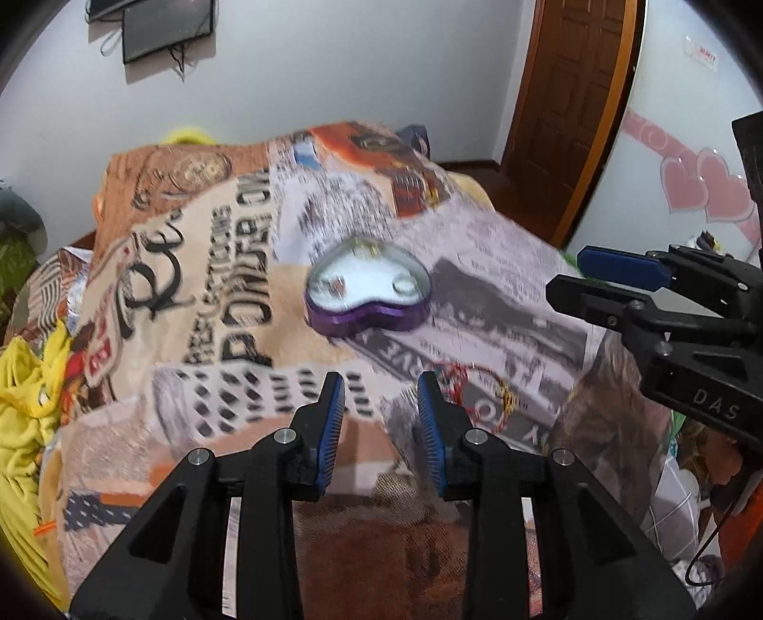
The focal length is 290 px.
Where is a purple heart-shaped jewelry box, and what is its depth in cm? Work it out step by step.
Pixel: (368, 292)
Edges: (304, 292), (429, 277)
Apparent size = sqrt((429 - 304)^2 + (292 - 277)^2) = 126 px
Real size: about 10.2 cm
Depth = focal length * real size / apparent size = 290 * 10.2 / 126 = 23.5 cm
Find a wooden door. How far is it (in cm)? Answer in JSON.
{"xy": [567, 96], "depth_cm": 119.0}
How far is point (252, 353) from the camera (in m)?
0.184
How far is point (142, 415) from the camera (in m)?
0.122
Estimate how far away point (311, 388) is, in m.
0.182
